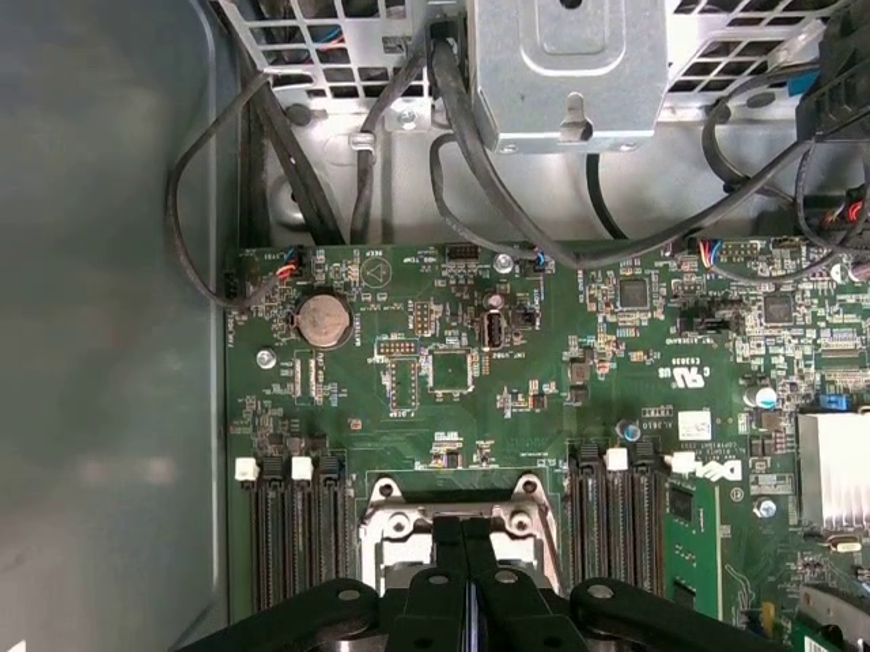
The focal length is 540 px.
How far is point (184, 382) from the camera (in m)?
0.184
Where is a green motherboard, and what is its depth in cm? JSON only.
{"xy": [451, 370], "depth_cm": 21.3}
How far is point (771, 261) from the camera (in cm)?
21.5
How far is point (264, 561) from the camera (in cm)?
20.7
